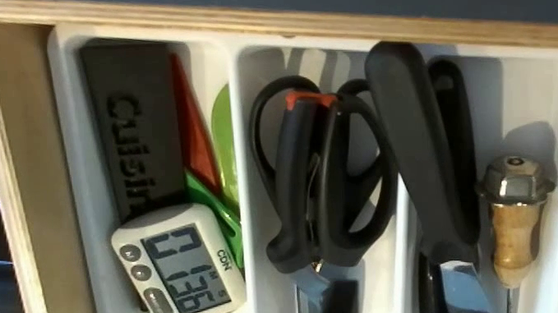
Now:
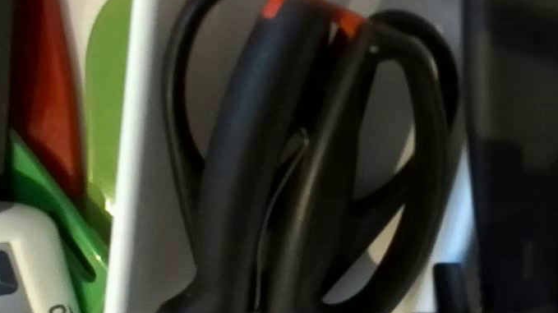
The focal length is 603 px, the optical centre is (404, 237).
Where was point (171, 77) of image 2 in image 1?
[253, 138]
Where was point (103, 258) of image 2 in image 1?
[237, 224]
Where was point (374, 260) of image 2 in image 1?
[373, 204]
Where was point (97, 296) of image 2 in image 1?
[238, 243]
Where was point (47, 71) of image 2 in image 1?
[194, 136]
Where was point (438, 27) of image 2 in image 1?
hidden
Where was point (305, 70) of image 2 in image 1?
[310, 128]
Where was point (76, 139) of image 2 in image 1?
[213, 166]
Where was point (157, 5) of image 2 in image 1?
[241, 108]
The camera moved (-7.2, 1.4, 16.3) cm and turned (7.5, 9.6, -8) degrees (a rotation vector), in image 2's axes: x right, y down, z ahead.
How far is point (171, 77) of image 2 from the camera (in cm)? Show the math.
Match in image 1: (253, 138)
Lens distortion: small
Corrected for the turn = (253, 138) rotated by (-7.5, -9.6, 8) degrees = (154, 186)
Parallax in y = 186 - 77 = 109 px
Pixels from centre = 186 - 237 = -51 px
Depth = (focal length · move down - pixels from centre · move ahead) / parallax = (603 · 1.4 - (-51) · 16.3) / 109 = (844.2 - (-831.3)) / 109 = 1675.5 / 109 = 15.4 cm
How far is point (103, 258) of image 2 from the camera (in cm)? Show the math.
Match in image 1: (237, 224)
Lens distortion: small
Corrected for the turn = (237, 224) rotated by (-7.5, -9.6, 8) degrees = (119, 273)
Parallax in x = 119 - 103 = 16 px
Pixels from centre = 119 - 404 = -285 px
Depth = (focal length · move right - pixels from centre · move ahead) / parallax = (603 · (-7.2) - (-285) · 16.3) / 16 = (-4341.6 - (-4645.5)) / 16 = 303.9 / 16 = 19.0 cm
